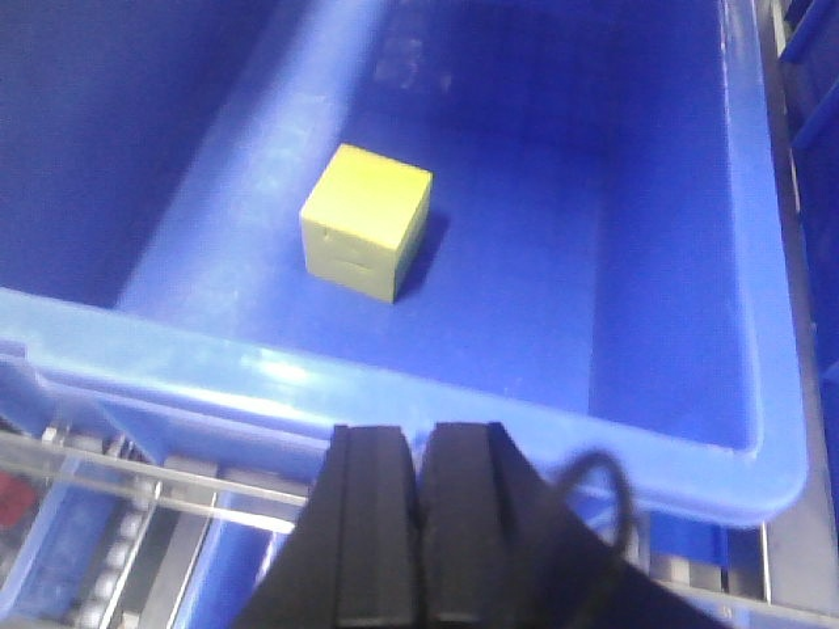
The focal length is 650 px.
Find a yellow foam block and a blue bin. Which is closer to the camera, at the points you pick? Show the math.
Yellow foam block: pixel (365, 210), depth ≈ 36.5 cm
Blue bin: pixel (593, 300), depth ≈ 41.4 cm
Comparison: 36.5 < 41.4
Closer to the camera: yellow foam block
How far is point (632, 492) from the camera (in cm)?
18.7
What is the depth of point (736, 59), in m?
0.294
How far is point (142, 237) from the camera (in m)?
0.411
